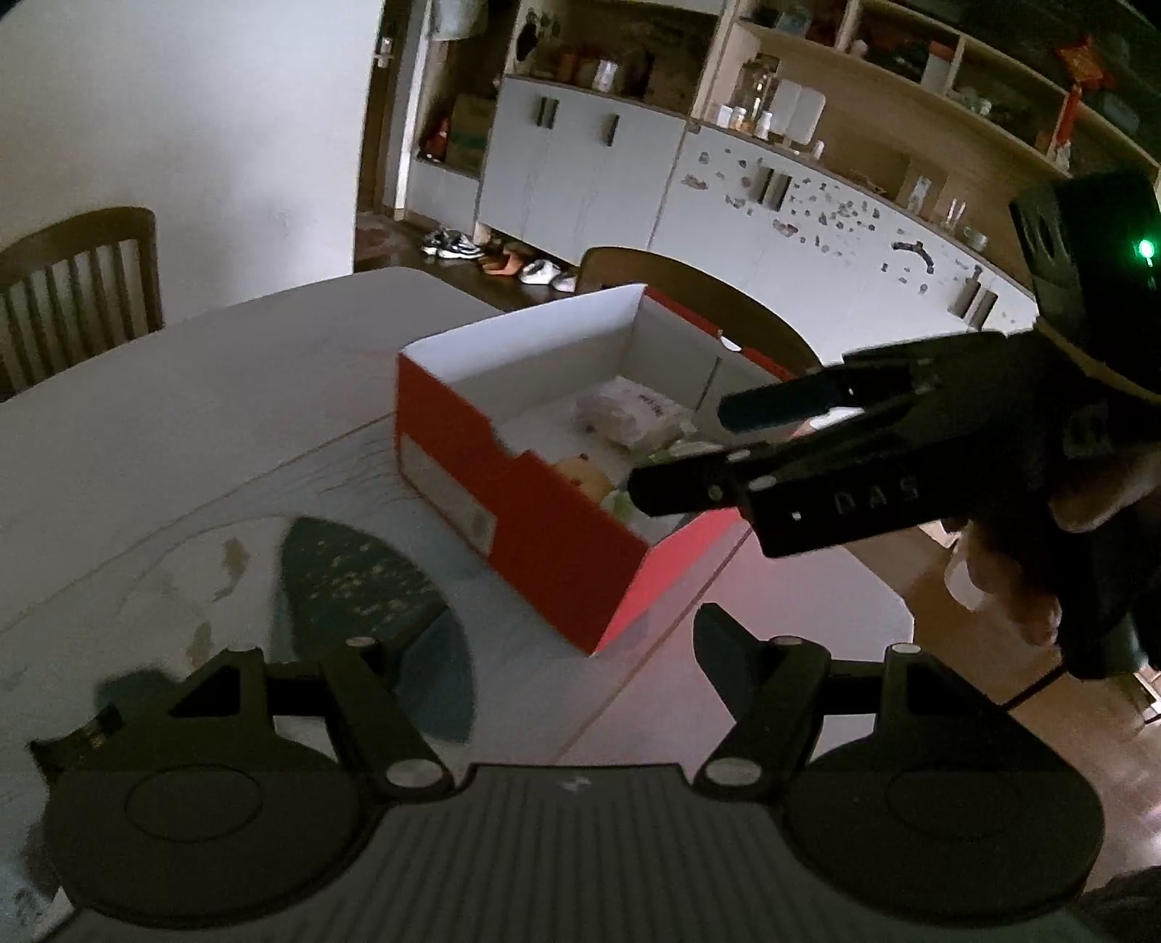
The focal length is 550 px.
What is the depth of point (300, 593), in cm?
30.9
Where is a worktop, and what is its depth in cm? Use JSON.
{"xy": [182, 436], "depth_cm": 37.0}
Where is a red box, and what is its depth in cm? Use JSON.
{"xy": [552, 530], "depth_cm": 30.0}
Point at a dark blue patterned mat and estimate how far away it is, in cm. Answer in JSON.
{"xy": [349, 581], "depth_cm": 32.5}
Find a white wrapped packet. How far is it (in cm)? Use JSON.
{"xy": [628, 414], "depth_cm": 44.1}
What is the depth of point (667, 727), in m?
0.304
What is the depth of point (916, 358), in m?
0.179
